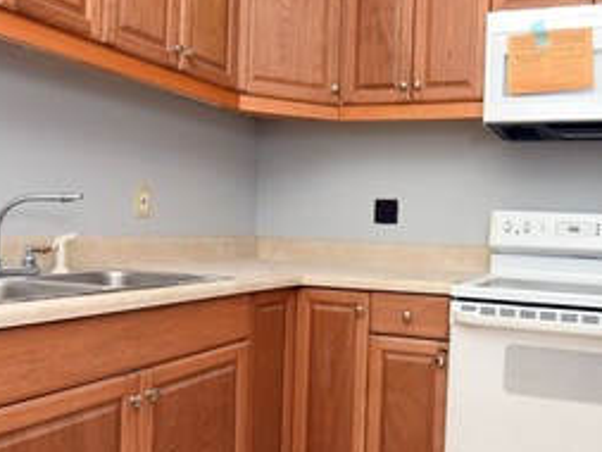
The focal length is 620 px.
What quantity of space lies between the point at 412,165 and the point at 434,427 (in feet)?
3.64

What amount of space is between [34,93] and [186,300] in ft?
2.66

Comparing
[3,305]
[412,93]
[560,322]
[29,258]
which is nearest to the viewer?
[3,305]

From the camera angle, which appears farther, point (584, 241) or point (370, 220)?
point (370, 220)

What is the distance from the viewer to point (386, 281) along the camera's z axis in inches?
78.3

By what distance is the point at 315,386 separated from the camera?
2.12 metres

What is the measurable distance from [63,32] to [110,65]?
0.16 metres

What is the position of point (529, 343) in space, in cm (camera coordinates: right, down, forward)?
(68, 35, 170)

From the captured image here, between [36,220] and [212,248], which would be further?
[212,248]

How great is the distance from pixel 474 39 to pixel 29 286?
158 cm

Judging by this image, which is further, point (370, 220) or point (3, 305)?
point (370, 220)

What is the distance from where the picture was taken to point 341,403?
208 cm

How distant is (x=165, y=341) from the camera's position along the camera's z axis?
163cm

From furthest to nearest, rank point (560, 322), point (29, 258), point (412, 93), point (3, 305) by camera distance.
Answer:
point (412, 93) > point (29, 258) > point (560, 322) > point (3, 305)

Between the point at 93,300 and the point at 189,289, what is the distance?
0.30 metres

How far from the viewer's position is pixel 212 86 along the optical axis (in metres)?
2.28

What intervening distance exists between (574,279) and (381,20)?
3.95 feet

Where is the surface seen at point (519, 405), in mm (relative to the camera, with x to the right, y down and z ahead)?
(653, 537, 1718)

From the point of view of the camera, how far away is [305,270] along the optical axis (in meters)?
2.29

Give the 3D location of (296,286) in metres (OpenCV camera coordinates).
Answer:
(0.01, 0.21, 2.13)

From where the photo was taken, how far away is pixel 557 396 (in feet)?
5.45

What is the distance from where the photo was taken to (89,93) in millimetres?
2196

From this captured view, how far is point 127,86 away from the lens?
2325 millimetres
